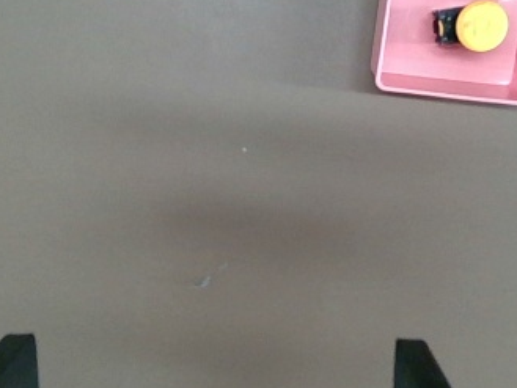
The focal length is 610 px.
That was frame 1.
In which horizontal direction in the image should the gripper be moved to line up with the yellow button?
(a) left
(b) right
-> (b) right
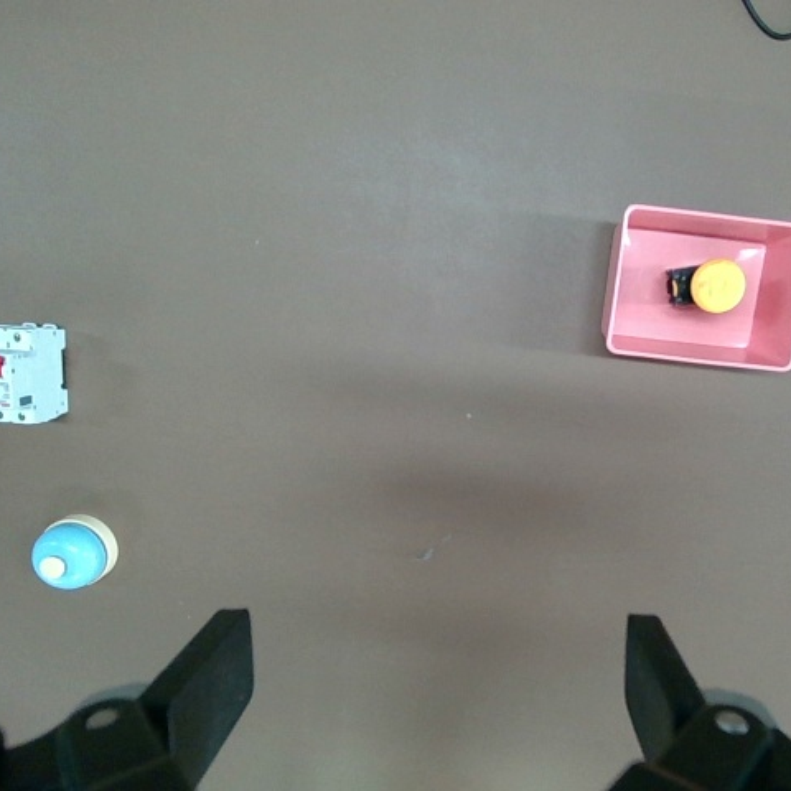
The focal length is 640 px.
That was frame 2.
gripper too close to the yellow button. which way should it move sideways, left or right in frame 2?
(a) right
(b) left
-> (b) left
